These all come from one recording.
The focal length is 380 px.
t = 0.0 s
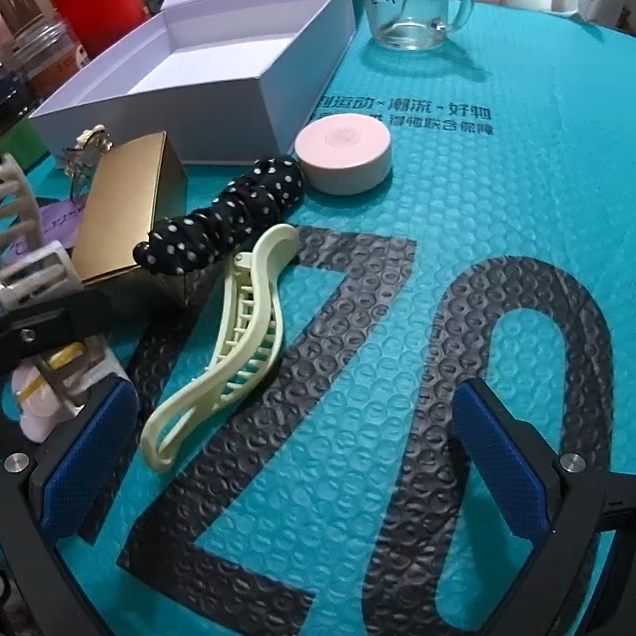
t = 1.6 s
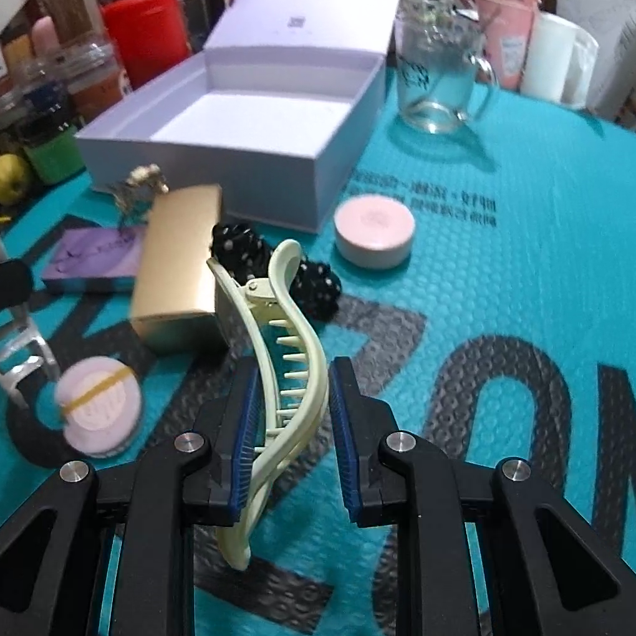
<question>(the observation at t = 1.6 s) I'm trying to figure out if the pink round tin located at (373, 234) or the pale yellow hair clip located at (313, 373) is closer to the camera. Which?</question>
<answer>the pale yellow hair clip</answer>
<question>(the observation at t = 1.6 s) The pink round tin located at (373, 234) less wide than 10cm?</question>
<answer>yep</answer>
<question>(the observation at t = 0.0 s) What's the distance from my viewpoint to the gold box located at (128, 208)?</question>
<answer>16.5cm</answer>
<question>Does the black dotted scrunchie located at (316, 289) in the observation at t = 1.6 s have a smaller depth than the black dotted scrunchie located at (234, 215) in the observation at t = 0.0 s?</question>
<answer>nope</answer>
